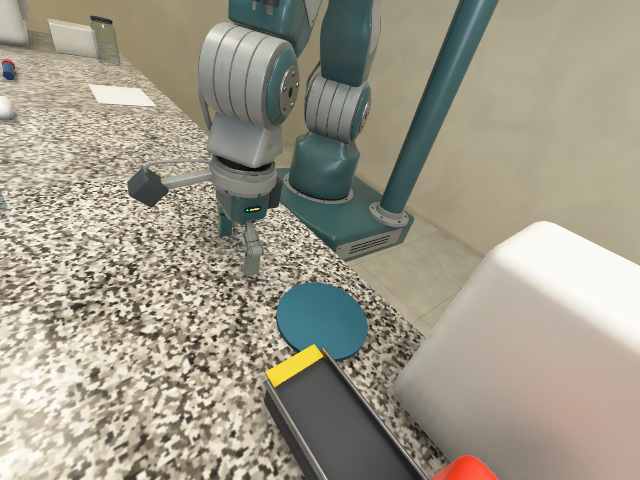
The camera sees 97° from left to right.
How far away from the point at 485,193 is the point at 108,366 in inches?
95.18

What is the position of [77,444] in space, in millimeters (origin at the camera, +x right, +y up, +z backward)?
(-162, -137, -188)

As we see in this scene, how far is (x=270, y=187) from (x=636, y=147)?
2178 millimetres

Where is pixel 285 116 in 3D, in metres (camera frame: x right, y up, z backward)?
(-0.032, 0.114, -0.259)

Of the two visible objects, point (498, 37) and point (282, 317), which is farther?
point (498, 37)

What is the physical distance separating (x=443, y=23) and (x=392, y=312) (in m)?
2.567

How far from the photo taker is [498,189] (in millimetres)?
2057

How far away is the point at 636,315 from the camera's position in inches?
5.23

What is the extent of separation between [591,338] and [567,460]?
79mm

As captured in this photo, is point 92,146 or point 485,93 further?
point 485,93

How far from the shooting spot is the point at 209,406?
223mm

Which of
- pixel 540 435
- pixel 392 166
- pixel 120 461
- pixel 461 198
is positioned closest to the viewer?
pixel 540 435

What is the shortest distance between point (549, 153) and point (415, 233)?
3.263 feet

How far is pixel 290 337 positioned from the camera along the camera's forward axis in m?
0.283

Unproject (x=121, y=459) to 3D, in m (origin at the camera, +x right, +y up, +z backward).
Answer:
(-0.132, -0.146, -0.187)

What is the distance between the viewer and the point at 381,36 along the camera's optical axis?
2.489m

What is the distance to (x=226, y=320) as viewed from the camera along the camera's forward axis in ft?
0.949

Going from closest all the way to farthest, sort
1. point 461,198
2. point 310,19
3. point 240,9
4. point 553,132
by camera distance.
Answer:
point 240,9 < point 310,19 < point 553,132 < point 461,198

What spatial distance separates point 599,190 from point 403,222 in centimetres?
183.4

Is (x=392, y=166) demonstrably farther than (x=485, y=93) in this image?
Yes

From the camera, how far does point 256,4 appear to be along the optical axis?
217 millimetres

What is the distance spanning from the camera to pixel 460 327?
7.48 inches

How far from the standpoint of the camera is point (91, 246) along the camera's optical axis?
32.8 centimetres
